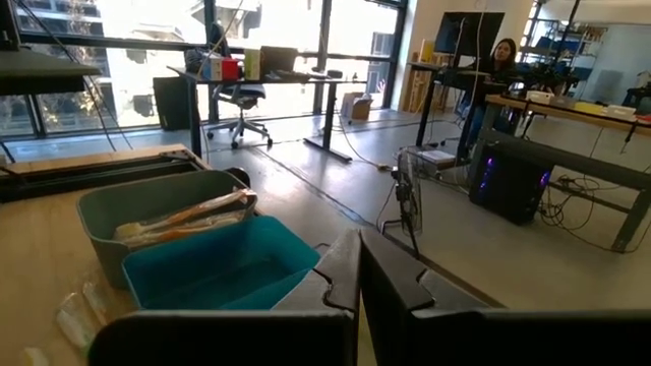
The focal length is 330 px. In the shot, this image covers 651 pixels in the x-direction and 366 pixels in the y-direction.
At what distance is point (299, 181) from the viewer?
271.3 cm

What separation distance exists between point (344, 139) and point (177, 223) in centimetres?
353.1

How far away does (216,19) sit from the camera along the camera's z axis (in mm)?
3333

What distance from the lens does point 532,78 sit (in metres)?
2.824

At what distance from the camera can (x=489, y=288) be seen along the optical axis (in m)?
1.773

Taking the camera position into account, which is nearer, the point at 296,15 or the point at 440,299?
the point at 440,299

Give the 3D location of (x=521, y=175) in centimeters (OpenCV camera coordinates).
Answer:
(138.8, -5.2, 240.5)

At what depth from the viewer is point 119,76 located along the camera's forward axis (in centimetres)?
305.6

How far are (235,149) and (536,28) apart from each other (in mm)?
4134

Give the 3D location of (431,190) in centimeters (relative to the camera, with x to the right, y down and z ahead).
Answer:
(86.2, 7.1, 285.0)

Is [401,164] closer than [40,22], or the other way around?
[401,164]

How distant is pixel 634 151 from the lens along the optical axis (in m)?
2.379

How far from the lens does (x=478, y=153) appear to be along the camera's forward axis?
2694mm

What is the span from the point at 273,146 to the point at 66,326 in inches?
124.03

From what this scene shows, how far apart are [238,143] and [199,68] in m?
1.212

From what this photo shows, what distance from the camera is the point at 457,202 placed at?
2698 mm

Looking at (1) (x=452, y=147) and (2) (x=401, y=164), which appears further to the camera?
(1) (x=452, y=147)

